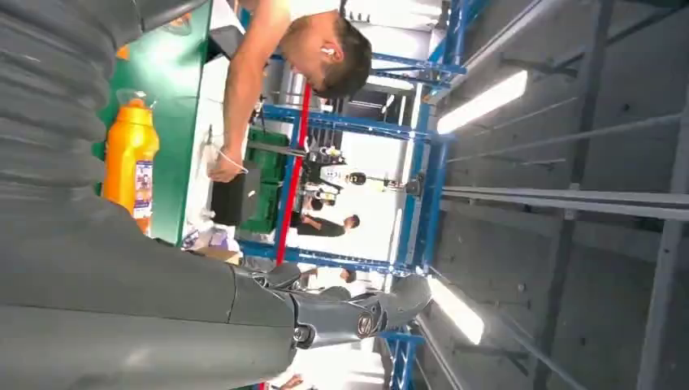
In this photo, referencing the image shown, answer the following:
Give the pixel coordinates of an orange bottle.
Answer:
(129, 154)

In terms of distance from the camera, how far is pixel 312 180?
5313mm
